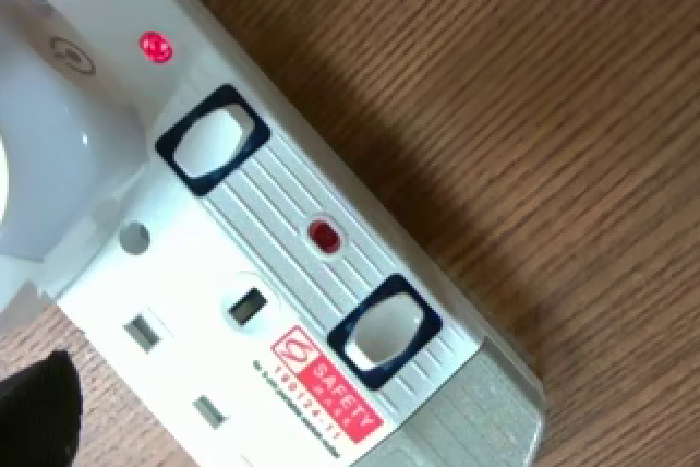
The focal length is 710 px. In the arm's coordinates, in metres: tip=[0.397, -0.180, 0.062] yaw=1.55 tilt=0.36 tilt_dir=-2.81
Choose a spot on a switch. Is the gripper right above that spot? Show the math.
Switch: at (216, 138)
Going straight down, the gripper lands at: (460, 259)
Offset right in the picture ≈ -0.050 m
Offset up in the picture ≈ 0.029 m
Picture right, in the arm's axes = (cos(yaw), sin(yaw)) = (cos(1.55), sin(1.55)) = (0.021, 1.000)
Picture up, in the arm's axes = (-sin(yaw), cos(yaw)) = (-1.000, 0.021)
Move = offset right × picture right + offset up × picture up = -0.050 × (0.021, 1.000) + 0.029 × (-1.000, 0.021) = (-0.030, -0.049) m
Goal = tip + move = (0.397, -0.180) + (-0.030, -0.049) = (0.367, -0.229) m
Length of the move = √((-0.030)² + (-0.049)²) = 0.057 m
Lined up (within 0.02 m)? 0.057 ≥ 0.02, so no
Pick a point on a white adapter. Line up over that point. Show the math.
White adapter: at (125, 190)
Going straight down, the gripper lands at: (460, 259)
Offset right in the picture ≈ -0.063 m
Offset up in the picture ≈ 0.020 m
Picture right, in the arm's axes = (cos(yaw), sin(yaw)) = (cos(1.55), sin(1.55)) = (0.021, 1.000)
Picture up, in the arm's axes = (-sin(yaw), cos(yaw)) = (-1.000, 0.021)
Move = offset right × picture right + offset up × picture up = -0.063 × (0.021, 1.000) + 0.020 × (-1.000, 0.021) = (-0.021, -0.063) m
Goal = tip + move = (0.397, -0.180) + (-0.021, -0.063) = (0.376, -0.243) m
Length of the move = √((-0.021)² + (-0.063)²) = 0.066 m
Lined up to begin with (within 0.02 m)? 0.066 ≥ 0.02, so no
